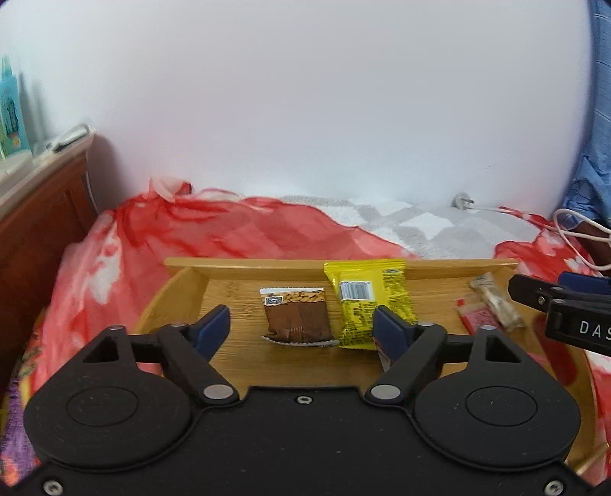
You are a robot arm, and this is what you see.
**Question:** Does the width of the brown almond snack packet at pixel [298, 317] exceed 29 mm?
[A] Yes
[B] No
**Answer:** [A]

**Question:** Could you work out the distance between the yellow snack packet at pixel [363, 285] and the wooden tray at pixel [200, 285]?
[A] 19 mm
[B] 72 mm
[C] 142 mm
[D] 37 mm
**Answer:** [C]

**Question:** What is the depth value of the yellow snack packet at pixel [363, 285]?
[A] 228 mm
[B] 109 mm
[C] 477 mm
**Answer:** [A]

